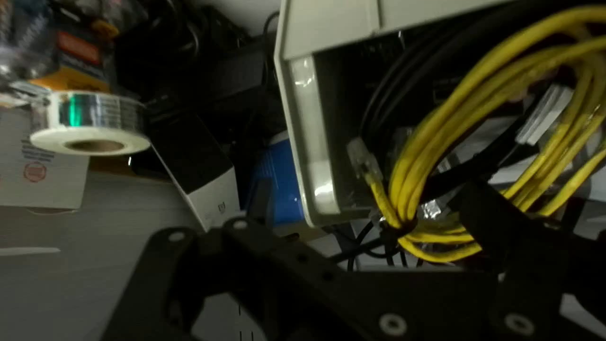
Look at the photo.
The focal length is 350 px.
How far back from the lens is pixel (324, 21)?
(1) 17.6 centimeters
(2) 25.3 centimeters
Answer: 1
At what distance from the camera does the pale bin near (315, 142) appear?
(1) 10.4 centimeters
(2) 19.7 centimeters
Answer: 2
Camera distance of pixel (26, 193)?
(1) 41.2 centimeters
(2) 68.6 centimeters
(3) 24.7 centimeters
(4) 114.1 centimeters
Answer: 3
